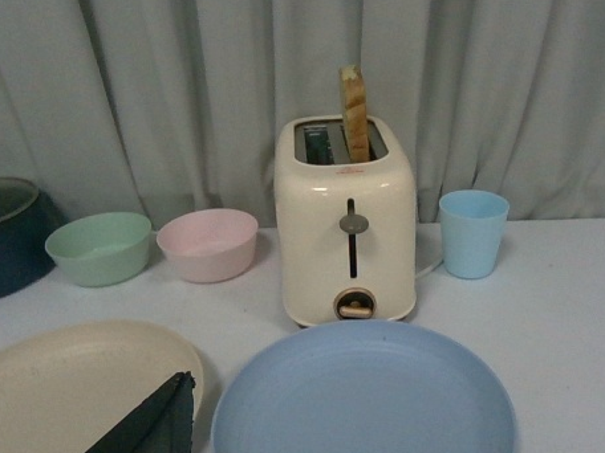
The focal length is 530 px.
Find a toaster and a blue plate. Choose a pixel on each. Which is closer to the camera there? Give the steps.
Toaster: pixel (346, 213), depth ≈ 44.8 cm
Blue plate: pixel (364, 435), depth ≈ 40.7 cm
Depths: 40.7 < 44.8
Closer: blue plate
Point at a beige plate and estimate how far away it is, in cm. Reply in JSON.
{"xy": [4, 425], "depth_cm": 42.5}
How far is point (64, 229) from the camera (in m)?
0.634
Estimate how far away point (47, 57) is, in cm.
56.8
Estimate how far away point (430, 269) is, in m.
0.620
